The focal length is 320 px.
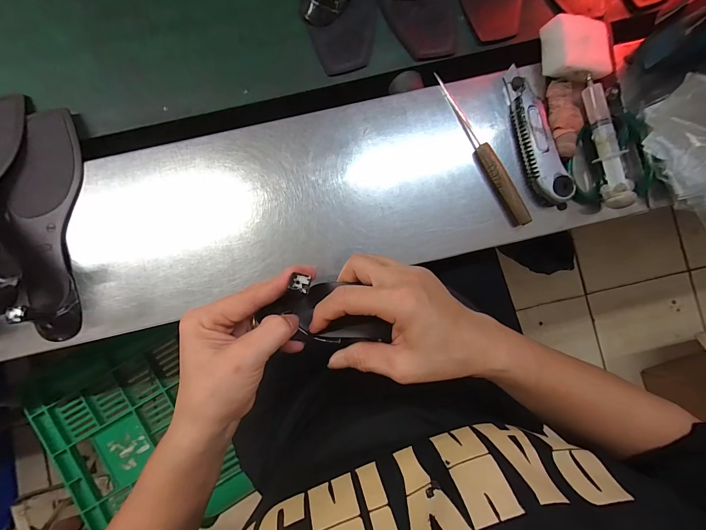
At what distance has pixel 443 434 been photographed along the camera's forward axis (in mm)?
217

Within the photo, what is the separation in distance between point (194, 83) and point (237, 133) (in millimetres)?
99

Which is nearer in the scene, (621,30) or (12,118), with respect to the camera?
(12,118)

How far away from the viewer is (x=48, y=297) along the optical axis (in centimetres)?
34.4

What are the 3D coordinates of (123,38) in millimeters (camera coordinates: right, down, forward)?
(-282, -277, 391)

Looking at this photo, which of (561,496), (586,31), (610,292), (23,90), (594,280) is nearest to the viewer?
(561,496)

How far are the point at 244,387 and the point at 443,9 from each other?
0.472 metres

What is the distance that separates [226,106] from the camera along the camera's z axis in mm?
385

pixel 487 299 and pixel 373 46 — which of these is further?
pixel 487 299

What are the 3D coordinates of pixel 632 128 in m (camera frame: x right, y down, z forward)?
(0.323, -0.158, 0.368)

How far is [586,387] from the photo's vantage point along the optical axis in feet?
0.834

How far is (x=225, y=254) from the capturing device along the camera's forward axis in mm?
356

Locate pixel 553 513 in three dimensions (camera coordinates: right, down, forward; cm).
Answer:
(10.2, 12.6, 16.2)

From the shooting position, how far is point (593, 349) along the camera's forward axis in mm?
1216

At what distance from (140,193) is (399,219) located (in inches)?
11.53

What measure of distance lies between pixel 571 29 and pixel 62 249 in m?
0.603

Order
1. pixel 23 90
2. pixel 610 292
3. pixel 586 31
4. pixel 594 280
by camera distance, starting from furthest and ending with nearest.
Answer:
1. pixel 594 280
2. pixel 610 292
3. pixel 23 90
4. pixel 586 31

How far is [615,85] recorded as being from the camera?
36.6cm

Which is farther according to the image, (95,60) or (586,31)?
(95,60)

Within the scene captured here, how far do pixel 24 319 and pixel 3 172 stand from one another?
0.166 m

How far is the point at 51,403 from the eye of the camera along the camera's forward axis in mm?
558

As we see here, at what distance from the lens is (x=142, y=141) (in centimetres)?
37.4

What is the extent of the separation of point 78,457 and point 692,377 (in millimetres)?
1610
